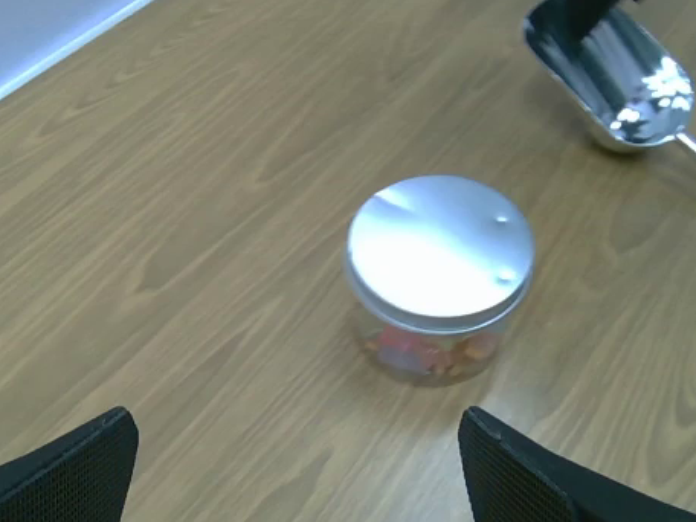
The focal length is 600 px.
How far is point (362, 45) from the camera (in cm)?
46.7
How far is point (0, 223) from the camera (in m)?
0.391
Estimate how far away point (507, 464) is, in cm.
11.5
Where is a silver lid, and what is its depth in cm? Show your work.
Position in the image: (440, 246)
Edges: (347, 254), (533, 254)
Size in the image = 533 - 347 = 186 px
True size: about 8.2 cm
Distance from the camera = focal length * true size / size in the image = 600 * 8.2 / 186 = 26.5 cm
